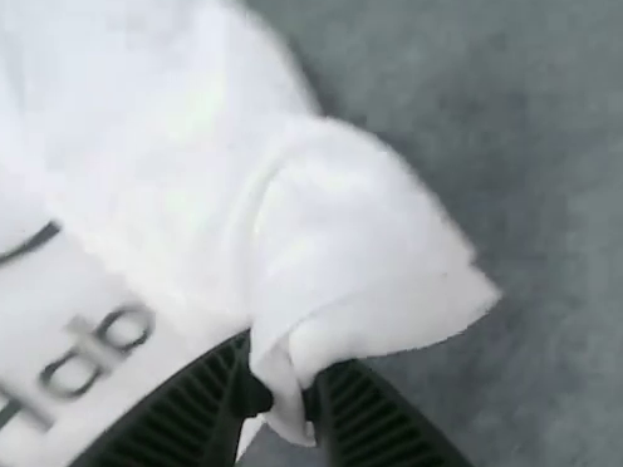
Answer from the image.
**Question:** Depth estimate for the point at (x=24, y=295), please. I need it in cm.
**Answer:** 13.9 centimeters

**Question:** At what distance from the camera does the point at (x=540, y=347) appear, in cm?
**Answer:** 20.2 centimeters

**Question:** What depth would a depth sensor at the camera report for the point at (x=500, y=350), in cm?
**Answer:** 19.6 centimeters

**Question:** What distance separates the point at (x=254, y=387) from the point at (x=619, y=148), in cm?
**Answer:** 17.2 centimeters

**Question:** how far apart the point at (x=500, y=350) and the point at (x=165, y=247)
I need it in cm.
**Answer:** 12.1 centimeters

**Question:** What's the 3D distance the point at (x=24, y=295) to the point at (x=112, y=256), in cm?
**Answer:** 2.2 centimeters

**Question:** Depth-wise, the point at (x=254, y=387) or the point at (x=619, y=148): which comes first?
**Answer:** the point at (x=254, y=387)

